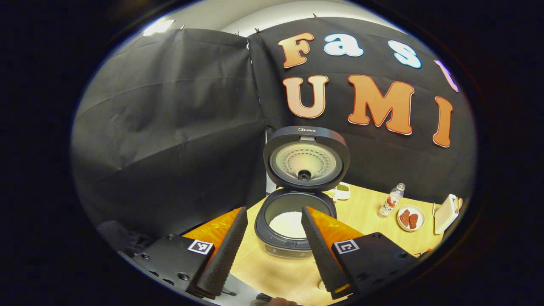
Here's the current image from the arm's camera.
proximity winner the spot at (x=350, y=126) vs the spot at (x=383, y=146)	The spot at (x=383, y=146).
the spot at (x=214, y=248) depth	6.3 centimetres.
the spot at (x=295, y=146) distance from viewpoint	31.5 centimetres.
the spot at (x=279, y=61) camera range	75.7 centimetres.
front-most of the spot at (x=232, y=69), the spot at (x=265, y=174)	The spot at (x=232, y=69).
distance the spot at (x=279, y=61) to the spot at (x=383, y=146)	89.8 centimetres.
